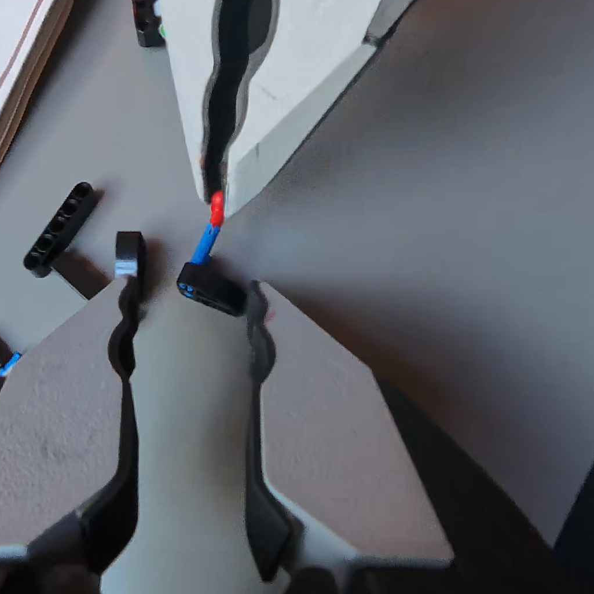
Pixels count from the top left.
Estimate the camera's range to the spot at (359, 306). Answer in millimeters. The camera is 172 mm from the spot at (359, 306).
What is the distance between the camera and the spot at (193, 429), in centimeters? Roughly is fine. Around 15 cm.
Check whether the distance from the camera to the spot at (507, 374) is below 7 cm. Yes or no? No.
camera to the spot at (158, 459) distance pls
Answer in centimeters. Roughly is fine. Its depth is about 14 cm.
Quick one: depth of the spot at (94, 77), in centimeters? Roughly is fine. Depth: 19 cm.
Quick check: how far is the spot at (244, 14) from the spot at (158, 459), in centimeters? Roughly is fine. About 13 cm, straight-line.
